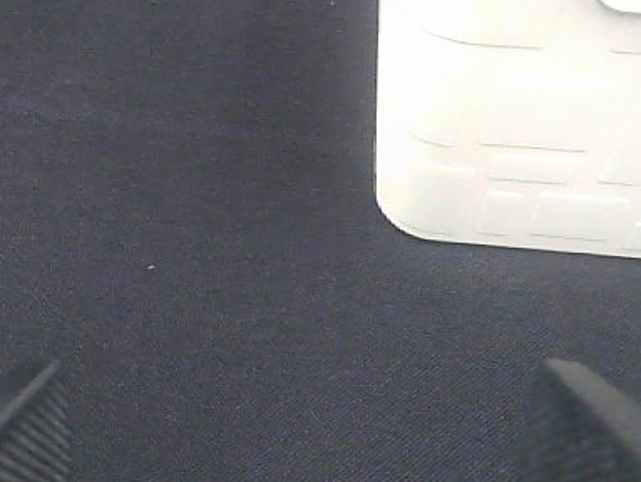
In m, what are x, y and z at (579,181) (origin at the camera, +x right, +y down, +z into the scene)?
(0.112, -0.026, 0.365)

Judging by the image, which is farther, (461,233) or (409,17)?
(461,233)

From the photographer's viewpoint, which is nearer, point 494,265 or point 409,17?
point 409,17

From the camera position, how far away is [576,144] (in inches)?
13.48

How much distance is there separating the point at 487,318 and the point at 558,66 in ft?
0.463

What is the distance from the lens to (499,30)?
292mm

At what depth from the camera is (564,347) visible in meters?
0.396

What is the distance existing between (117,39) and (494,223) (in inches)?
10.01

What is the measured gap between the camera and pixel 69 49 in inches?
19.41

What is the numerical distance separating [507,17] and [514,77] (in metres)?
0.031

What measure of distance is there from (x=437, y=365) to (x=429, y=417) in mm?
26

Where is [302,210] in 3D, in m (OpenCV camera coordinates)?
(-0.010, -0.016, 0.435)

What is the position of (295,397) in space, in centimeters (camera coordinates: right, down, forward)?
(-1.1, 6.9, 37.5)

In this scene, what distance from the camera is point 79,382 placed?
373mm

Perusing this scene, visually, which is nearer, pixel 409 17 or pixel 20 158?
pixel 409 17

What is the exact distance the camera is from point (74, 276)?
40.4 cm

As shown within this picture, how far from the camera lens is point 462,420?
0.373 m

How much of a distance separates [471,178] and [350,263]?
81mm

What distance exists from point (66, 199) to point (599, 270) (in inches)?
10.71

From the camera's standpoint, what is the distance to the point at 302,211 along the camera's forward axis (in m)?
0.434

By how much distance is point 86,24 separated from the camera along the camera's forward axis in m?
0.506
